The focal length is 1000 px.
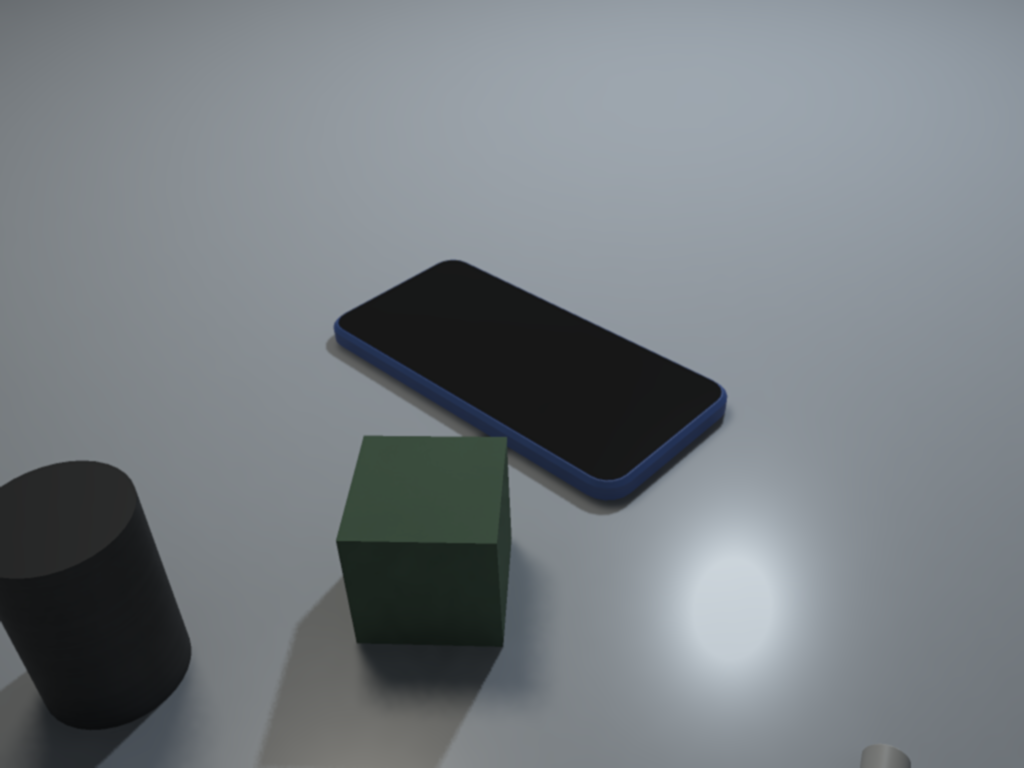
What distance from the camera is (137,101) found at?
591mm

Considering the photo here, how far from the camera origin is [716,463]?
0.32 m

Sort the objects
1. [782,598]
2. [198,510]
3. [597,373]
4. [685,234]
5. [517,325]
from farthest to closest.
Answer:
[685,234], [517,325], [597,373], [198,510], [782,598]

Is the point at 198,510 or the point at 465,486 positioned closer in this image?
the point at 465,486

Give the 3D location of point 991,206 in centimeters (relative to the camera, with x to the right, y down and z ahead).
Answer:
(21.7, -8.0, 45.4)

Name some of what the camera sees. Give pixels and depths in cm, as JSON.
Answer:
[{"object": "cylinder", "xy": [88, 595], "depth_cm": 22.8}, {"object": "block", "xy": [428, 541], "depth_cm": 24.7}]

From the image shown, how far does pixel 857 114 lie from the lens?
1.772 feet

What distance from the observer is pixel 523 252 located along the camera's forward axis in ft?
1.43

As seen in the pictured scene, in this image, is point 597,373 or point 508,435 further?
point 597,373

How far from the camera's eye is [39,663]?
0.783ft

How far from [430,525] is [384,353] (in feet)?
0.41

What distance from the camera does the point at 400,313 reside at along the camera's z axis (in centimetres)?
38.6

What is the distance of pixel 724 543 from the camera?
0.30m

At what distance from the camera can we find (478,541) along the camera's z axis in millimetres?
246

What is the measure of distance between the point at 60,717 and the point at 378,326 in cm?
17.6

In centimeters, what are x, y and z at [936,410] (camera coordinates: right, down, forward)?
(14.5, 0.9, 34.2)

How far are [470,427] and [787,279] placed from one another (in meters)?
0.15

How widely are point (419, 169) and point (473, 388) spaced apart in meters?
0.20
